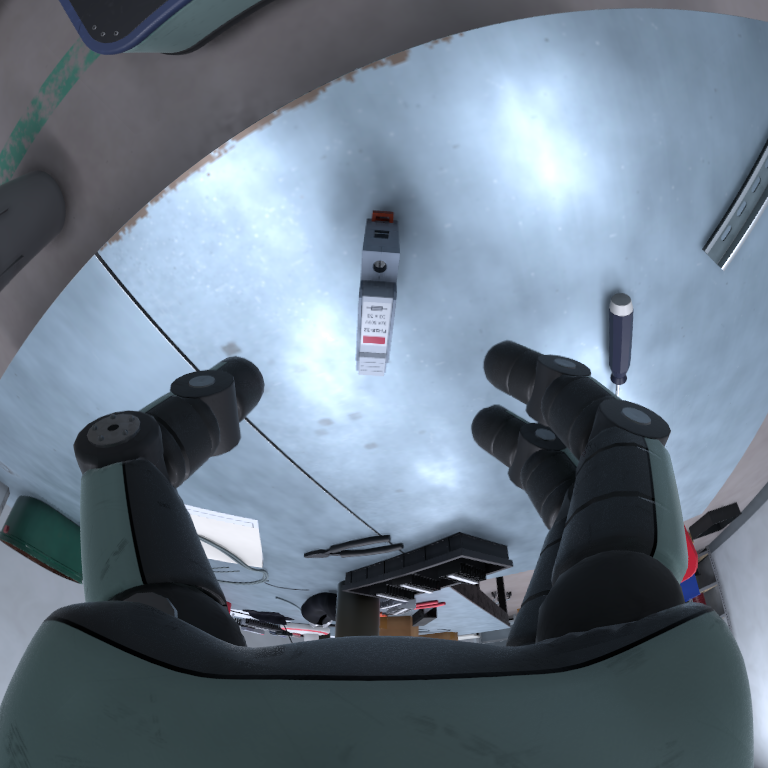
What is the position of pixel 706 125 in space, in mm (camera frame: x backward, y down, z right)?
(-126, -163, 203)

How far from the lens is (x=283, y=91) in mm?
488

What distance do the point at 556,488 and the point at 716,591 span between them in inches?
207.06

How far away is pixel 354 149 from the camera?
0.551 feet

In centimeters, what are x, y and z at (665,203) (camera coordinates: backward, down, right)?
(-17.2, -11.8, 18.4)

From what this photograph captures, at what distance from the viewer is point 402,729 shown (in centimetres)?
1.9

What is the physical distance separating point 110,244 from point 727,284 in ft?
1.573

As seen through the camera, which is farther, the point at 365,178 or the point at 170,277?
the point at 170,277

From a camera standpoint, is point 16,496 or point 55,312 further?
point 16,496

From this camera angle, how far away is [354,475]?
394 millimetres

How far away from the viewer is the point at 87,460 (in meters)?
0.070

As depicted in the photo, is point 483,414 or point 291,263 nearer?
point 483,414

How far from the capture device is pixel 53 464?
437 mm

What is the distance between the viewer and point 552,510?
108 millimetres

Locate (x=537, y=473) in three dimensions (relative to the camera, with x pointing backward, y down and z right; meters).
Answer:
(-0.122, 0.032, 0.055)

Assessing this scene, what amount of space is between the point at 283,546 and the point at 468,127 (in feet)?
2.058

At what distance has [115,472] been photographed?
0.068m

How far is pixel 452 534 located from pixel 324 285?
437 millimetres

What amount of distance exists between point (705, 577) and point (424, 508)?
5.259 m

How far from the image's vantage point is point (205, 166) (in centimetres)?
16.9

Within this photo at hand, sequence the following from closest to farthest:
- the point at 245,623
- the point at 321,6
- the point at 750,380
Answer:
the point at 750,380 < the point at 321,6 < the point at 245,623

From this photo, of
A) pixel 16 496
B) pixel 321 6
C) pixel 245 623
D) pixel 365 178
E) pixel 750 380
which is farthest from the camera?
pixel 245 623

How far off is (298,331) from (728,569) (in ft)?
15.906
